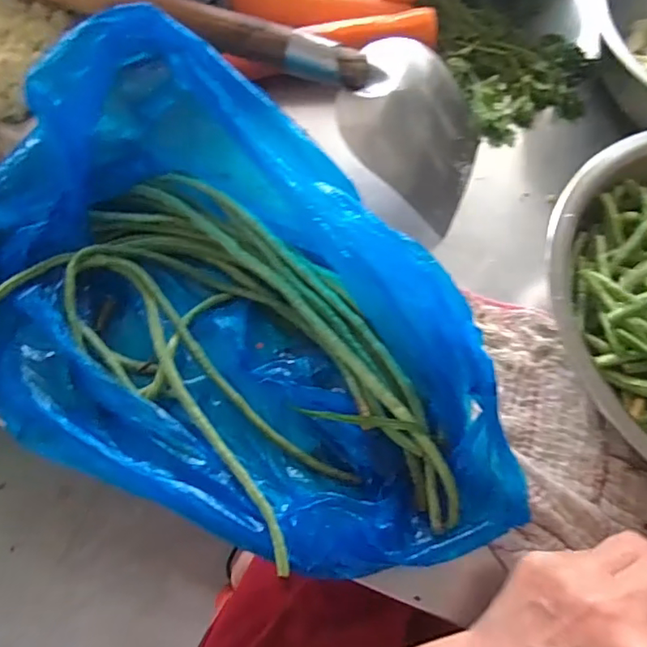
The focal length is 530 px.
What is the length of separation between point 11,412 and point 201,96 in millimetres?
252

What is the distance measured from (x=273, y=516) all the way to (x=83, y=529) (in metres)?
0.907

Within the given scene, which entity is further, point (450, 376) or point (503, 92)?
point (503, 92)

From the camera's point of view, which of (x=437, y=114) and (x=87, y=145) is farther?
(x=437, y=114)

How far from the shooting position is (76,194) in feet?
1.193

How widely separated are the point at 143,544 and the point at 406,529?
892mm

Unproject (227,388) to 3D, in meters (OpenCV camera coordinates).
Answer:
(-0.065, 0.044, 0.351)

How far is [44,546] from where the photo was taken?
102.9 centimetres

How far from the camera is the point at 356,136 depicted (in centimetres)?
38.8

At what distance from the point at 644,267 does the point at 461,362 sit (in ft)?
0.422

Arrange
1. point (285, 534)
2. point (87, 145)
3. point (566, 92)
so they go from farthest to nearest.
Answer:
point (566, 92) > point (87, 145) > point (285, 534)

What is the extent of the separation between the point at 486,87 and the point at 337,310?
27.5 cm

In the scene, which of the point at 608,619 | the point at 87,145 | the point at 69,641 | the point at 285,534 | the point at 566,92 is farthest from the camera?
the point at 69,641

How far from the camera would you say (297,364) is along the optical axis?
34.9 centimetres

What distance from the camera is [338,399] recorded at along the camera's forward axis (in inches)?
13.52

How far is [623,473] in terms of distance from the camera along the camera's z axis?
350 mm

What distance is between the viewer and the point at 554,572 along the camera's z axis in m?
0.250

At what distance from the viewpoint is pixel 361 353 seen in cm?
35.1

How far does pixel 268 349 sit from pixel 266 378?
0.127 ft

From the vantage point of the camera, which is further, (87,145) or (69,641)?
(69,641)

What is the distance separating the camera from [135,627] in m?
0.988

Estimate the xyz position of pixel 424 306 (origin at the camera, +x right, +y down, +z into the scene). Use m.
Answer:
(0.059, -0.010, 0.313)

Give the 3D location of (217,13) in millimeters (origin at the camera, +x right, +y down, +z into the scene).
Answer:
(-82, -238, 405)
